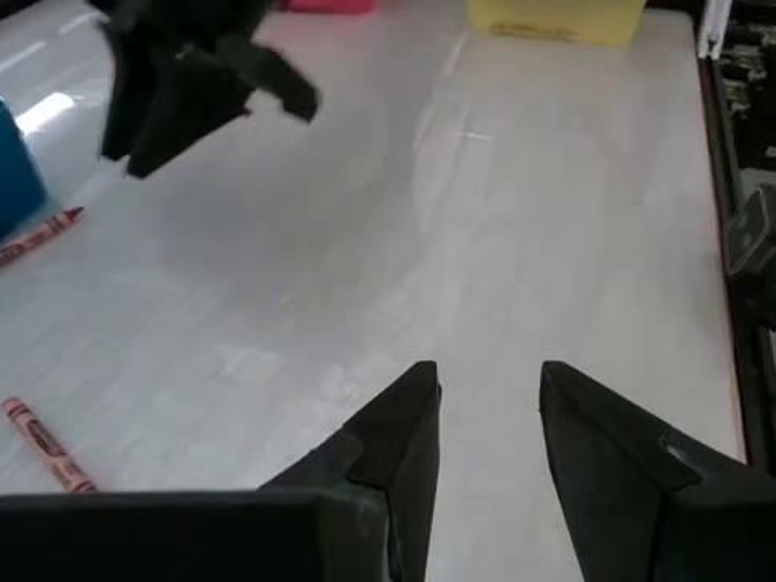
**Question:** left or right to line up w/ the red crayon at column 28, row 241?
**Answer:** left

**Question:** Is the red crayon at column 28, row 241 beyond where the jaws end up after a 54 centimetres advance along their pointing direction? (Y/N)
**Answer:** N

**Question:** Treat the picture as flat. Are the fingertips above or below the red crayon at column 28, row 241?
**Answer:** below

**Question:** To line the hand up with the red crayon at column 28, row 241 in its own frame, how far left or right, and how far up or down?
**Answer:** left 26.7 centimetres / down 2.1 centimetres

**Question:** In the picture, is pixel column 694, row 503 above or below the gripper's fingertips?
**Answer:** below

